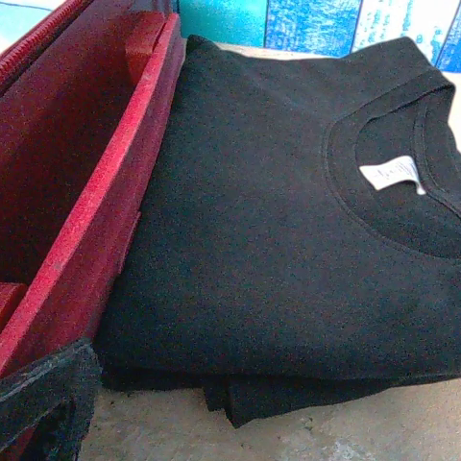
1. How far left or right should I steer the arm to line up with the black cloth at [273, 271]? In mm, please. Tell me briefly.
From here, 3 millimetres to the left.
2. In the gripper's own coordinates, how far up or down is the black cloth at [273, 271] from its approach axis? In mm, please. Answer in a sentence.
It's 29 millimetres down in the gripper's frame.
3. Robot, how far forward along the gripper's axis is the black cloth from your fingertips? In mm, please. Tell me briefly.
Still 82 millimetres.
